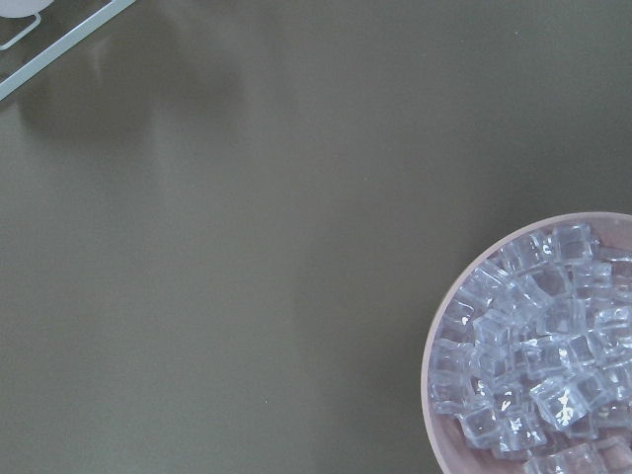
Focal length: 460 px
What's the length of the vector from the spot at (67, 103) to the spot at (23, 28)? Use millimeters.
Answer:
Roughly 74 mm
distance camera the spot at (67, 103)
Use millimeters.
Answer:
Roughly 383 mm
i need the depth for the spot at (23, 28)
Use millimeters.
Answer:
Roughly 382 mm
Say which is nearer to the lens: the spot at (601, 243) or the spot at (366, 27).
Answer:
The spot at (601, 243)
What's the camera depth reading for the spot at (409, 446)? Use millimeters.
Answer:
Roughly 355 mm
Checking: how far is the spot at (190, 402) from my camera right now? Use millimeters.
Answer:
Roughly 366 mm
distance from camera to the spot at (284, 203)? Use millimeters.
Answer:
Roughly 369 mm
